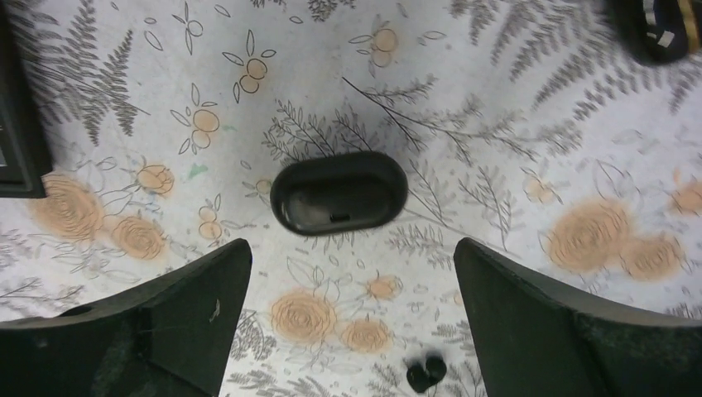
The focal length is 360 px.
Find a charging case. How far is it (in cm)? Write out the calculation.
Position in the image: (339, 191)
Edge pixels: (271, 204), (407, 183)
Apparent span = sqrt((407 - 271)^2 + (204 - 183)^2) = 138 px
Actual span ≈ 6.5 cm
Depth = focal length * actual span / apparent span = 360 * 6.5 / 138 = 17.0 cm
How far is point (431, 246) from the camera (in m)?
0.201
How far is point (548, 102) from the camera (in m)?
0.170
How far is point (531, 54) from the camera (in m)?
0.162
